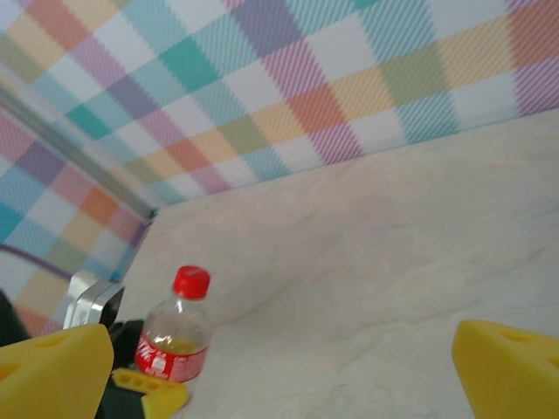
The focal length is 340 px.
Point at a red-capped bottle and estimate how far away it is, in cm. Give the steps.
Position in the image: (175, 336)
Edge pixels: (163, 378), (196, 267)
Size in pixels = √((196 - 163)² + (378 - 267)²) = 116 px
Physical size ≈ 9.8 cm
Depth = focal length × physical size / size in pixels = 340 × 9.8 / 116 = 28.7 cm
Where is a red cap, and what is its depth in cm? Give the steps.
Position in the image: (190, 284)
Edge pixels: (176, 278), (208, 287)
Size in pixels = √((208 - 176)² + (287 - 278)²) = 33 px
Physical size ≈ 2.8 cm
Depth = focal length × physical size / size in pixels = 340 × 2.8 / 33 = 28.8 cm
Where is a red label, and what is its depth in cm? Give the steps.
Position in the image: (155, 362)
Edge pixels: (135, 353), (201, 366)
Size in pixels = √((201 - 135)² + (366 - 353)²) = 67 px
Physical size ≈ 5.9 cm
Depth = focal length × physical size / size in pixels = 340 × 5.9 / 67 = 29.9 cm
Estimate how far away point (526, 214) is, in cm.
44.3
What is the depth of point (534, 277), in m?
0.395
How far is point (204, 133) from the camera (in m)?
0.751
